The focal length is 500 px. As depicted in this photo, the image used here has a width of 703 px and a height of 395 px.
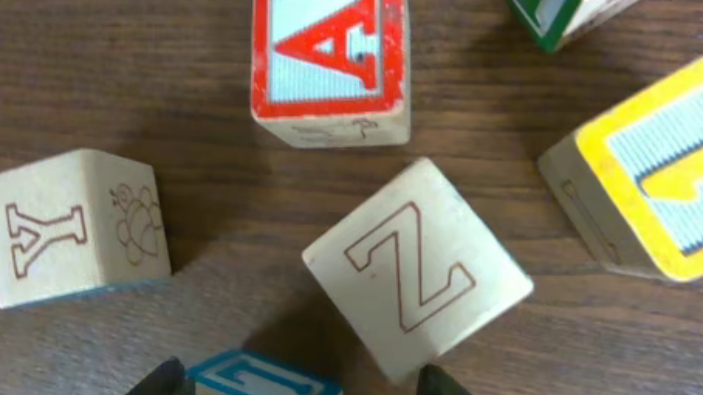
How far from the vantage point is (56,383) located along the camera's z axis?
13.3 centimetres

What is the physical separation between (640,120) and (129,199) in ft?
0.35

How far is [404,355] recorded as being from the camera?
0.299 ft

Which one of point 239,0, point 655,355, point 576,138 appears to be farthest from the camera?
point 239,0

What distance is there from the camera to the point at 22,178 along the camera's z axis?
4.14 inches

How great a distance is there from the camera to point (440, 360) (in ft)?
0.39

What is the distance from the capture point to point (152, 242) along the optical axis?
0.400 ft

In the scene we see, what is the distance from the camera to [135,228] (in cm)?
11.6

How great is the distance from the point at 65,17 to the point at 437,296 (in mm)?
134

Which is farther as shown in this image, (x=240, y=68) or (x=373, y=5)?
(x=240, y=68)

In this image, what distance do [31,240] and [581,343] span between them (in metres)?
0.12

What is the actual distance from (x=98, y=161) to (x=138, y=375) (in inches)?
2.39

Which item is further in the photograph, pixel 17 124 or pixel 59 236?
pixel 17 124

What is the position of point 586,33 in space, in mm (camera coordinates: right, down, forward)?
(52, -37, 118)

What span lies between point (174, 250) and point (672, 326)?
11.8cm

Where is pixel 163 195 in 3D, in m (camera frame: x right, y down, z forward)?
(-0.052, 0.000, 0.133)

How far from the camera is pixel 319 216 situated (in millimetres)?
127

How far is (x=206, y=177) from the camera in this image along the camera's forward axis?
0.13 meters

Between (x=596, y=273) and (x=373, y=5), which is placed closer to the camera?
(x=373, y=5)

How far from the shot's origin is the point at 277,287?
12.7cm

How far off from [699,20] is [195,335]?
5.48 inches

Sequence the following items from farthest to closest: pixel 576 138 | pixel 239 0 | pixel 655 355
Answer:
pixel 239 0 > pixel 655 355 > pixel 576 138

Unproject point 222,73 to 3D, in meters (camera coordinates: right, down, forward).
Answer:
(-0.035, -0.034, 0.134)
